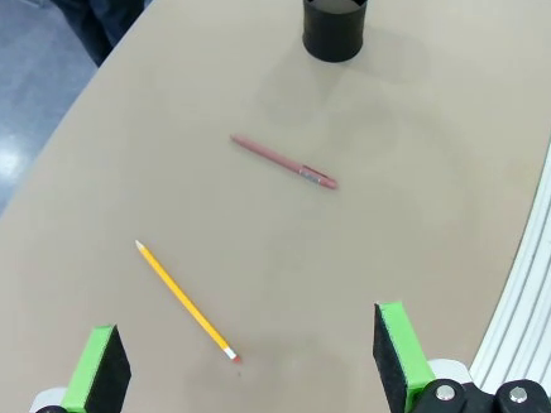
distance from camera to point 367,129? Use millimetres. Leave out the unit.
553

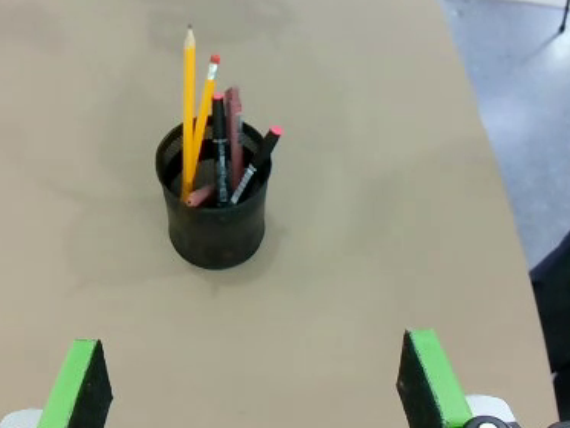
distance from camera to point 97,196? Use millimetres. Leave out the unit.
478

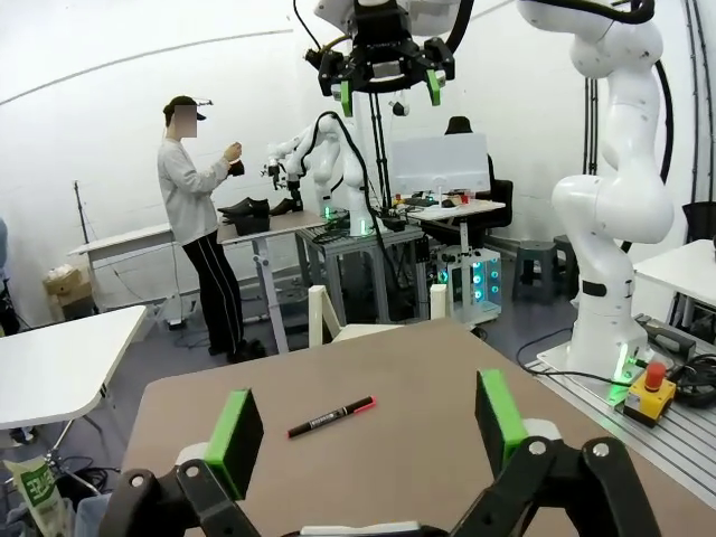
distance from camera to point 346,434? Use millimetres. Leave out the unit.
499

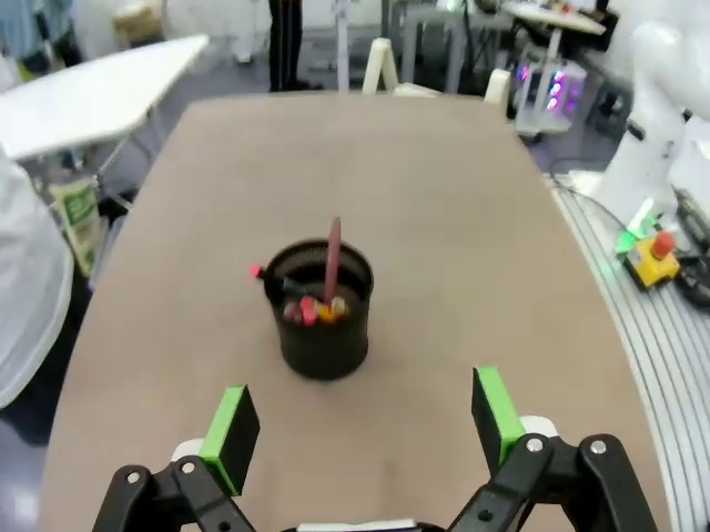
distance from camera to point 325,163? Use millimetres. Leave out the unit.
561

